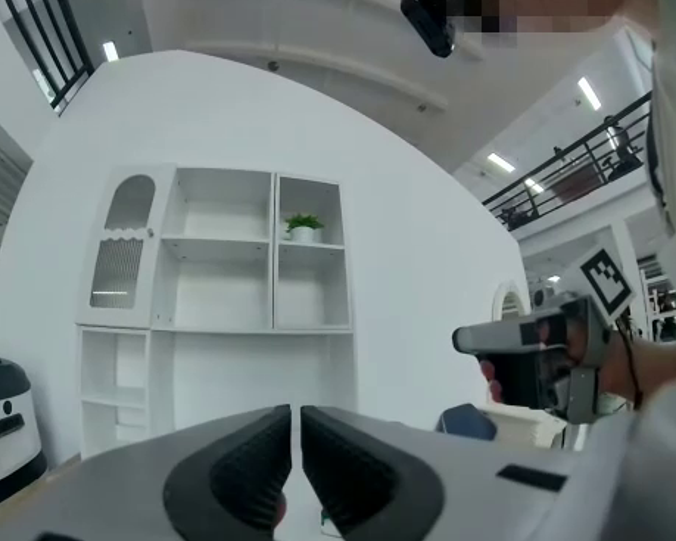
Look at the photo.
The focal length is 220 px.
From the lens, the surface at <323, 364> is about 95.0 centimetres away.
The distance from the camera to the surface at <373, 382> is 101.3 centimetres.
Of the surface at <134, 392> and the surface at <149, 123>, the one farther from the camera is the surface at <149, 123>.
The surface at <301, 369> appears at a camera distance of 90.8 centimetres.
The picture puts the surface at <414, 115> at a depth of 433.0 centimetres.
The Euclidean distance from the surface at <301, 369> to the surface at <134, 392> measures 70.5 centimetres.
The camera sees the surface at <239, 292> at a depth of 90.0 centimetres.
